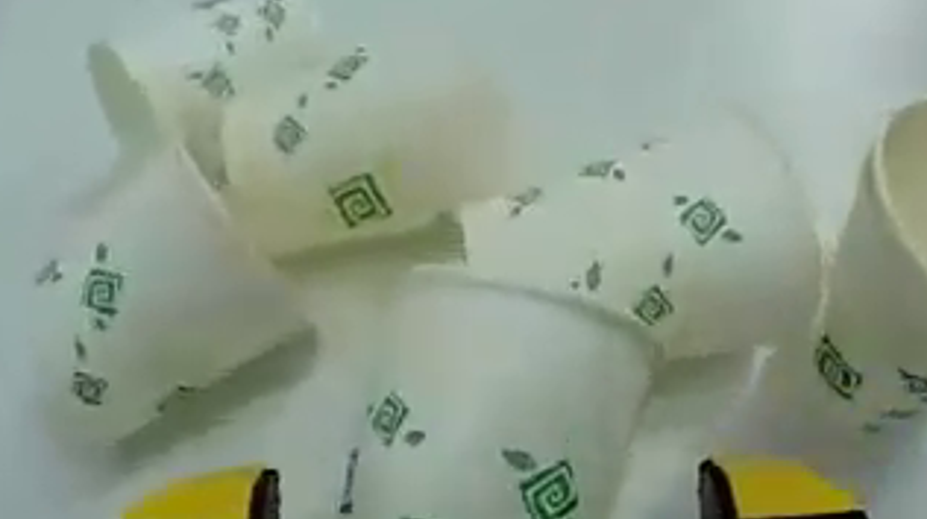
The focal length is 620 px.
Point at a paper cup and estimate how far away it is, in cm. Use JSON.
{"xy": [482, 476], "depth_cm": 10.8}
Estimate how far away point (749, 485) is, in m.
0.090
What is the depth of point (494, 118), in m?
0.182
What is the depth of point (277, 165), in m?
0.174
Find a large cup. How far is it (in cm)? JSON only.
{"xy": [690, 236], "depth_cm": 14.2}
